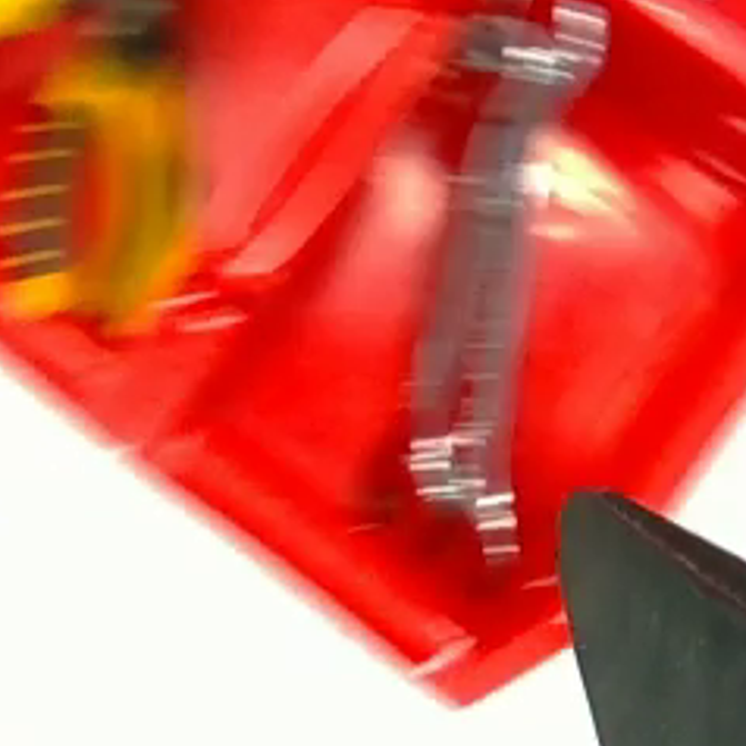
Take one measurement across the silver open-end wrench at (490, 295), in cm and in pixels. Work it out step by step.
Real size ≈ 13.5 cm
Opposite edges: (453, 513), (538, 25)
Size in the image = sqrt((538 - 453)^2 + (513 - 25)^2) = 495 px
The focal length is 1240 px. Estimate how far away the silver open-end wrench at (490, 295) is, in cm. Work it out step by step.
Depth = focal length * real size / size in the image = 1240 * 13.5 / 495 = 33.8 cm
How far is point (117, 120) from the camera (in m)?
0.346
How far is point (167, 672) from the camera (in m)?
0.372
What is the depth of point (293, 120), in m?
0.306
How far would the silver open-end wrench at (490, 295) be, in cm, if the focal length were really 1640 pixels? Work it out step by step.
Depth = focal length * real size / size in the image = 1640 * 13.5 / 495 = 44.7 cm
